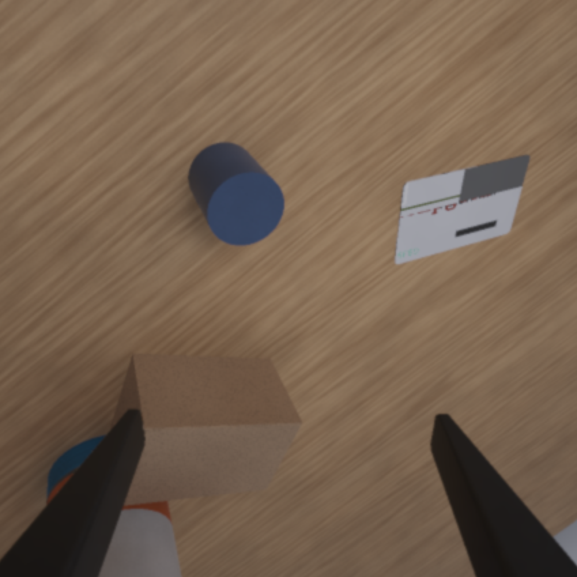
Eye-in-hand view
Relative to the jaws and in their own frame, the cylinder at (236, 193) is 2.0 centimeters left, 3.6 centimeters up and 8.1 centimeters forward.
Seen from the wrist camera, the card at (459, 207) is offset from the fingertips by 10.2 centimeters right.
The gripper, to aim squarely at point (154, 497), must move in the image down.
Aiming the tool tip at point (370, 10) without moving forward requires 3.4 centimeters right and 10.0 centimeters up.
